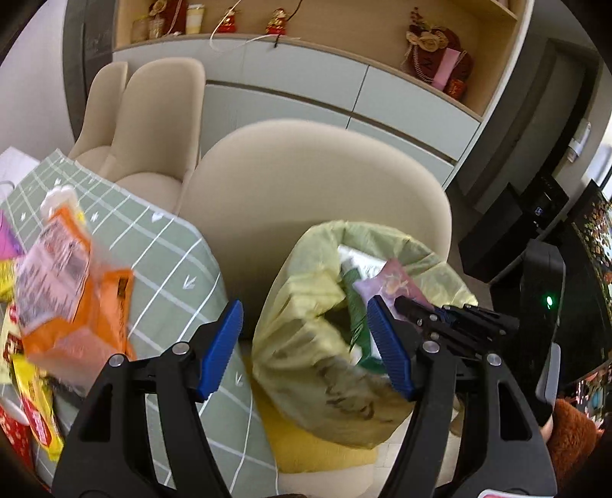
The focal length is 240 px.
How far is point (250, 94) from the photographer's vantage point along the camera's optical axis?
2.322 ft

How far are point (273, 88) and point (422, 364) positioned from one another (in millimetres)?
859

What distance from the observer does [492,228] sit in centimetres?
128.2

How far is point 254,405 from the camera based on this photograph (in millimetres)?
193

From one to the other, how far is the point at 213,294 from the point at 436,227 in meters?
0.291

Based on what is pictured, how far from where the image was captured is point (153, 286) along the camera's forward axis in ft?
0.665

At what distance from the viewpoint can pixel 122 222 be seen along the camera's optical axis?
9.32 inches

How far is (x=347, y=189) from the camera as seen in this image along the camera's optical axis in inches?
10.83

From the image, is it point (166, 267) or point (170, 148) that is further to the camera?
point (170, 148)

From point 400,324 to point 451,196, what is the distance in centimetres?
265.0

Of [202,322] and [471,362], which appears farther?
[202,322]

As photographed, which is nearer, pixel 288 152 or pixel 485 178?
pixel 288 152

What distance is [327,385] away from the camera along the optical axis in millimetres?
165

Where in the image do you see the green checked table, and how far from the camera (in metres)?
[171,269], 0.220 metres

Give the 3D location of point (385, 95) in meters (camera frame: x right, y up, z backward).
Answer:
(0.261, 0.472, -0.604)

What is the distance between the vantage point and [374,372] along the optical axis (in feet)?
0.465

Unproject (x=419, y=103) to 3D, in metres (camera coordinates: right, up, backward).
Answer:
(0.370, 0.449, -0.583)

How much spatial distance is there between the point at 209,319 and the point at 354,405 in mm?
150

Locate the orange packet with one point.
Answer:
(76,291)
